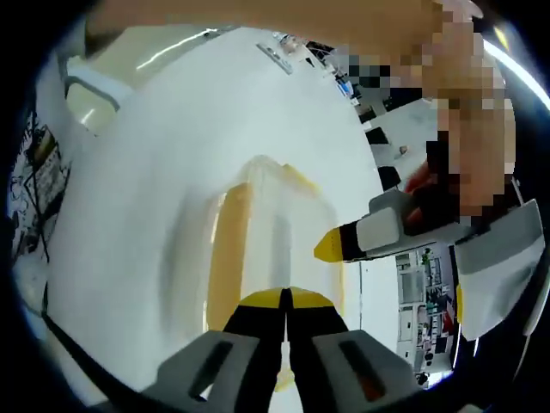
the spot at pixel 375,122 distance to camera - 283 cm
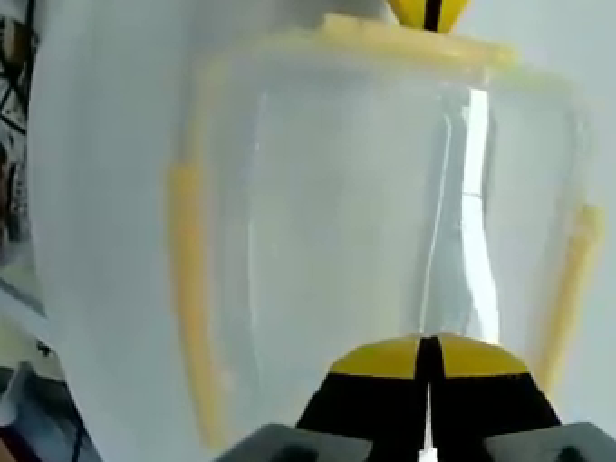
the spot at pixel 548,247 distance to camera - 19 cm
